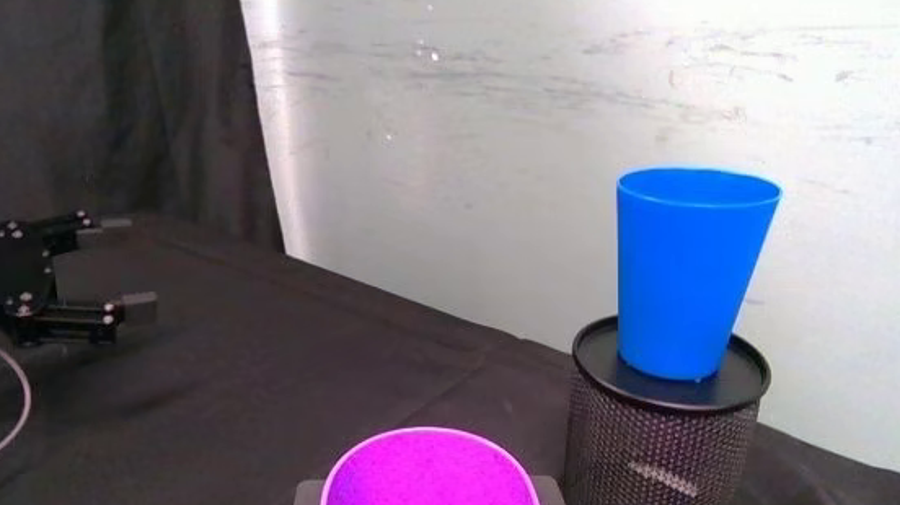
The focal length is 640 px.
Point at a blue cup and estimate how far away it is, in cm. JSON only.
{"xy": [692, 225], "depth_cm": 23.9}
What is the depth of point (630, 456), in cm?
27.2
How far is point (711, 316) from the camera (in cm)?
25.6
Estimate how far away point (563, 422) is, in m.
0.404
